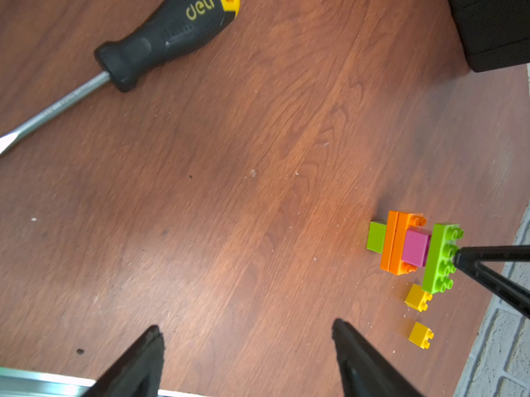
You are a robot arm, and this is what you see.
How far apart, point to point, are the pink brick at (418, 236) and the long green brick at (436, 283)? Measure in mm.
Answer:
Around 46mm.
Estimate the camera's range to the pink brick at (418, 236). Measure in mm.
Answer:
Roughly 232mm from the viewpoint.
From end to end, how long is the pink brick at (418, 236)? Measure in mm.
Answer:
I'd guess 37mm.
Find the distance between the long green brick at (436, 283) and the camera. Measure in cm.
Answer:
It's about 22.4cm away.
